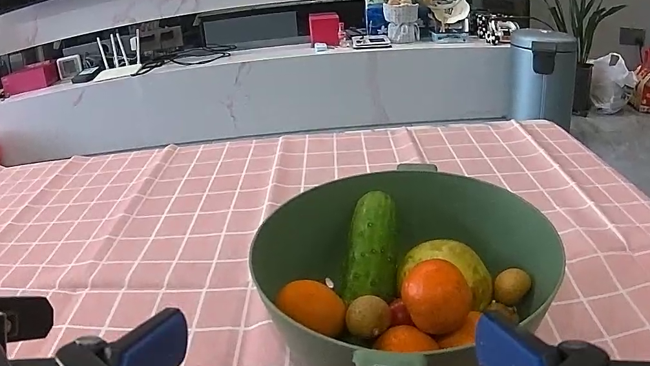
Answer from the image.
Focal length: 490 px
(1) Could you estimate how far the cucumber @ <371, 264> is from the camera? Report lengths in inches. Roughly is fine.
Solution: Approx. 13 in
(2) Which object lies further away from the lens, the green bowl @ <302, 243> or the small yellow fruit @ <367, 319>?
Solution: The green bowl
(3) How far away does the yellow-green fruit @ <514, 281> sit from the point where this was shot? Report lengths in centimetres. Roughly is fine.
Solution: Approx. 30 cm
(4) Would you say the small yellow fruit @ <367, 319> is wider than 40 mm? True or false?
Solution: False
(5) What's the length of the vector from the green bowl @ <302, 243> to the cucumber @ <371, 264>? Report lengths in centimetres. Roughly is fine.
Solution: Approx. 6 cm
